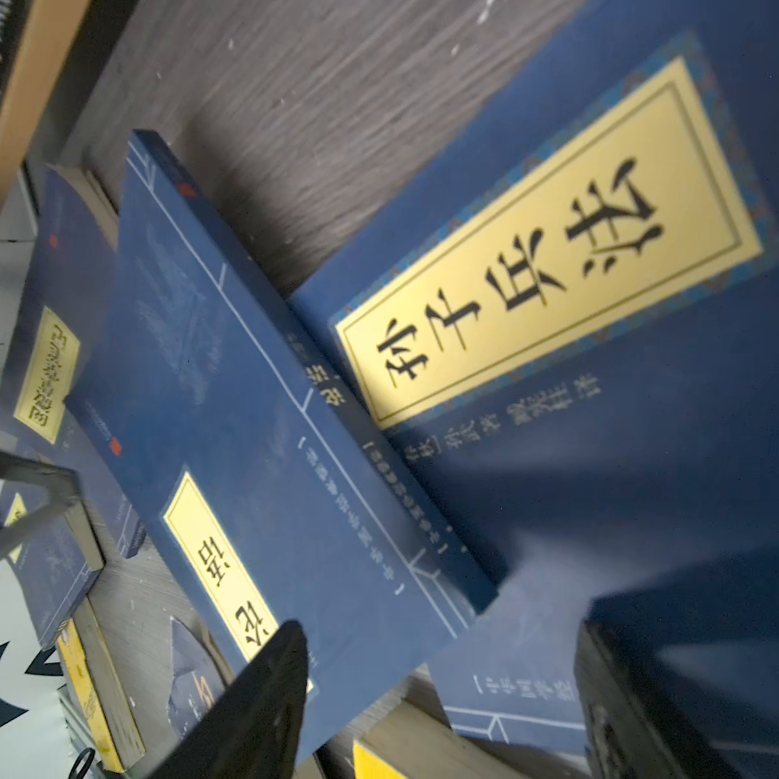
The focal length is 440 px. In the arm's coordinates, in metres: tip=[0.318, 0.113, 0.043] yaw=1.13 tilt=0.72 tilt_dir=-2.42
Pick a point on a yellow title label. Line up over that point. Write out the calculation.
Yellow title label: at (622, 222)
Going straight down, the gripper lands at: (462, 618)
Offset right in the picture ≈ 0.028 m
Offset up in the picture ≈ 0.079 m
Picture right, in the arm's axes = (cos(yaw), sin(yaw)) = (cos(1.13), sin(1.13)) = (0.427, 0.904)
Picture up, in the arm's axes = (-sin(yaw), cos(yaw)) = (-0.904, 0.427)
Move = offset right × picture right + offset up × picture up = 0.028 × (0.427, 0.904) + 0.079 × (-0.904, 0.427) = (-0.059, 0.059) m
New position = tip + move = (0.318, 0.113) + (-0.059, 0.059) = (0.259, 0.172) m
Distance to move = √((-0.059)² + 0.059²) = 0.083 m
Lined up before the move (within 0.02 m)? 0.083 ≥ 0.02, so no
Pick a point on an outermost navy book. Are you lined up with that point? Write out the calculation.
Outermost navy book: at (294, 523)
Going straight down, the gripper lands at: (462, 618)
Offset right in the picture ≈ -0.064 m
Offset up in the picture ≈ 0.003 m
Picture right, in the arm's axes = (cos(yaw), sin(yaw)) = (cos(1.13), sin(1.13)) = (0.427, 0.904)
Picture up, in the arm's axes = (-sin(yaw), cos(yaw)) = (-0.904, 0.427)
Move = offset right × picture right + offset up × picture up = -0.064 × (0.427, 0.904) + 0.003 × (-0.904, 0.427) = (-0.030, -0.057) m
New position = tip + move = (0.318, 0.113) + (-0.030, -0.057) = (0.288, 0.056) m
Distance to move = √((-0.030)² + (-0.057)²) = 0.064 m
Lined up (within 0.02 m)? 0.064 ≥ 0.02, so no
